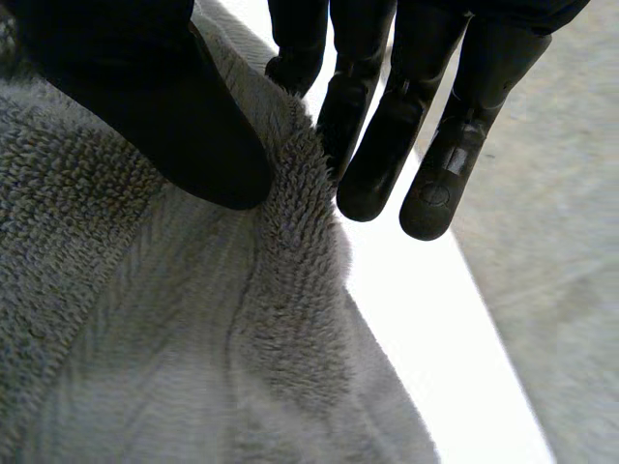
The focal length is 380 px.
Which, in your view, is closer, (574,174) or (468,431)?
(468,431)

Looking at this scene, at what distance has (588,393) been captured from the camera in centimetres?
41.4

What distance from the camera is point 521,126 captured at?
560mm

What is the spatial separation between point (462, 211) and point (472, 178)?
0.179 feet

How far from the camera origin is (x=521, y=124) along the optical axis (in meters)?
0.56

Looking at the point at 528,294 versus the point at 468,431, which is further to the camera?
the point at 528,294

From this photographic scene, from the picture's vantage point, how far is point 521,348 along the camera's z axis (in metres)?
0.47

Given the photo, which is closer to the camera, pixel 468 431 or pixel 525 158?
pixel 468 431

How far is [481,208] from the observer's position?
0.56 meters

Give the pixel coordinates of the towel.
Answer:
[192,319]

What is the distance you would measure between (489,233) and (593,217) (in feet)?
0.40

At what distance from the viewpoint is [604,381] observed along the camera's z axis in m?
0.41

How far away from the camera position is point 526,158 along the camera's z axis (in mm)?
540

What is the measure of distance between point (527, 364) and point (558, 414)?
58mm

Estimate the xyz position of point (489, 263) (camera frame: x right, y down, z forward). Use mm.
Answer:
(257, 48, 532)

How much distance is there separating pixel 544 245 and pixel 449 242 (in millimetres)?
117

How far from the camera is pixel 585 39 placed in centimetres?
53.4

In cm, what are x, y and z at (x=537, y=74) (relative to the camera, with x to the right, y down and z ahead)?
(34.8, -23.2, 56.7)
